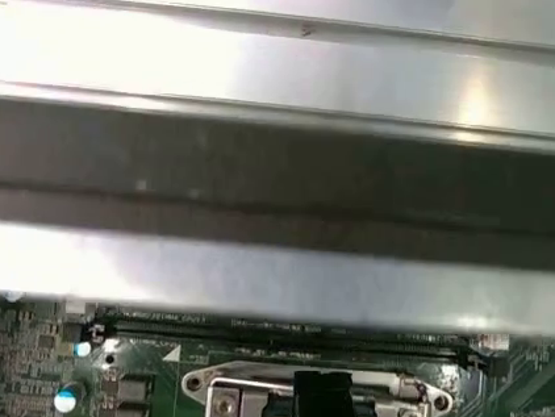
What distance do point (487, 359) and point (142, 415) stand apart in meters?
0.13

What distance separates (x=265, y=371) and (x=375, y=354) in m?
0.04

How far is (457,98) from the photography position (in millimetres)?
233

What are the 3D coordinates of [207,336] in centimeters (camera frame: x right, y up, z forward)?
(-2.6, -4.8, 19.7)

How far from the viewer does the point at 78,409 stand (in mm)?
196

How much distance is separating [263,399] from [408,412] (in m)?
0.05

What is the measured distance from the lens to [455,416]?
200 mm

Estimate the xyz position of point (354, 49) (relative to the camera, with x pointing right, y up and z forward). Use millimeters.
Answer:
(35, 72, 232)

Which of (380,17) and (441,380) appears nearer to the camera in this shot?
(441,380)

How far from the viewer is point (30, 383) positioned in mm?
196

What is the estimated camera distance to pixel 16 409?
0.642ft

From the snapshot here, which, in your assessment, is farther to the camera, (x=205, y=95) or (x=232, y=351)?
(x=205, y=95)

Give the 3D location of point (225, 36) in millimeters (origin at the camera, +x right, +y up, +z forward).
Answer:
(-23, 77, 230)

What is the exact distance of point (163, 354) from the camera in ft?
0.65

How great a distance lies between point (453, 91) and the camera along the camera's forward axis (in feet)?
0.77

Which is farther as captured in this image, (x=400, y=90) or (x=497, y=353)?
(x=400, y=90)

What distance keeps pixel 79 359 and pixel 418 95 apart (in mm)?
178

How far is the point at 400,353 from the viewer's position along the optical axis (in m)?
0.20

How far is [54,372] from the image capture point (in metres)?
0.20

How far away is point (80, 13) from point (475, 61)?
7.01 inches
